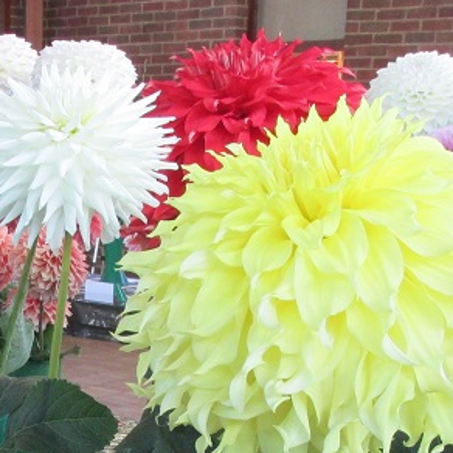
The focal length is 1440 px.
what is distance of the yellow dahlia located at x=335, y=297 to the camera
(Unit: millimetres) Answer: 846 mm
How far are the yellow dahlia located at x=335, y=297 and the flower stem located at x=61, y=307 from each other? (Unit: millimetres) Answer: 363 mm
